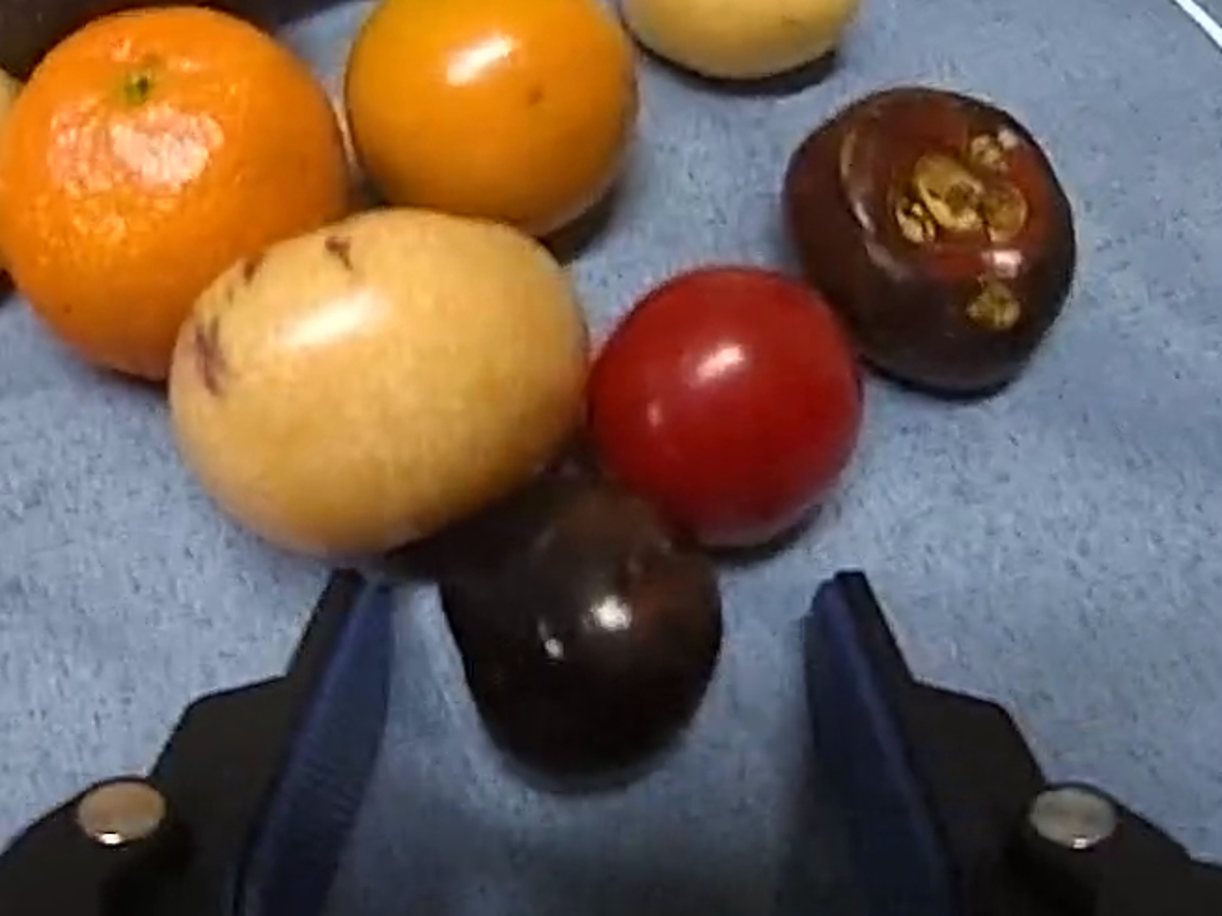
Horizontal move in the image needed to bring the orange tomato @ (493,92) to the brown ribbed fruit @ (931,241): right.
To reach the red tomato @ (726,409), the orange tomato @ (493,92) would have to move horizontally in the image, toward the right.
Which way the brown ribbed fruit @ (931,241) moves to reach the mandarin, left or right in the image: left.
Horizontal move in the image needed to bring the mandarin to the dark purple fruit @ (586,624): right.
